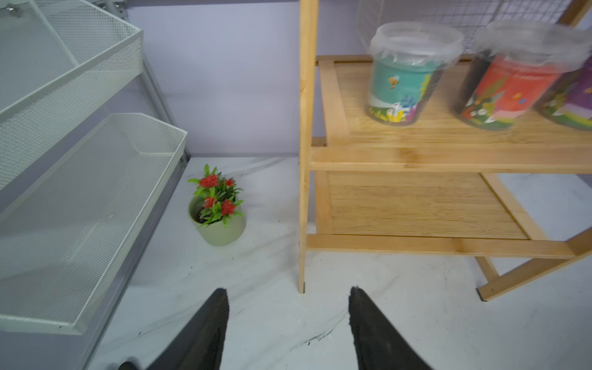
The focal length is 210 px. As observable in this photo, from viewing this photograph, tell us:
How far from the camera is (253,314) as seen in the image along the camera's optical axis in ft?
1.256

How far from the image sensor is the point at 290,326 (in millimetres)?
369

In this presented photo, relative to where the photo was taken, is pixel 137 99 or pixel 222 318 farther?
pixel 137 99

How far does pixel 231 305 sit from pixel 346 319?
0.214 m

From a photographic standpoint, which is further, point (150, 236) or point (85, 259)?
point (150, 236)

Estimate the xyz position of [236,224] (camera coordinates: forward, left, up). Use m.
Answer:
(0.432, 0.114, -0.082)

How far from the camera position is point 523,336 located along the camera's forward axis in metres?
0.349

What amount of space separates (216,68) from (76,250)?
43.9 cm

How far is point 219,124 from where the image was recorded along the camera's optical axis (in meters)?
0.626

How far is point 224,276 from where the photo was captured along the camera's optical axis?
1.404 feet

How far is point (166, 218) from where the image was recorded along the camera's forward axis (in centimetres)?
52.6

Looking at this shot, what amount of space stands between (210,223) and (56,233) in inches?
8.51

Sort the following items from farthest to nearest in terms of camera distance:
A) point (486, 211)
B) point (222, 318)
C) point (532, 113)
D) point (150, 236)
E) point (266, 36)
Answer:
point (150, 236) → point (266, 36) → point (486, 211) → point (532, 113) → point (222, 318)

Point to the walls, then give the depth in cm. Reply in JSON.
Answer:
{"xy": [224, 80], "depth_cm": 53.5}

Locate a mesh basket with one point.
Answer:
[80,191]

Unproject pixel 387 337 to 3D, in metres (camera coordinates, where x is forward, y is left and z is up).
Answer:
(0.066, -0.031, -0.046)

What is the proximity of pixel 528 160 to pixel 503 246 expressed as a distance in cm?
16.4

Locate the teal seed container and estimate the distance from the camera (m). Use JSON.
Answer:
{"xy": [407, 80], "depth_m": 0.172}

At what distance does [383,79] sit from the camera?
7.18 inches

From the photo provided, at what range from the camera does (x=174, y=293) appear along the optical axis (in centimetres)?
41.1

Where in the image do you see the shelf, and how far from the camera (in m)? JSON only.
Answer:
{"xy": [449, 157], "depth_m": 0.168}
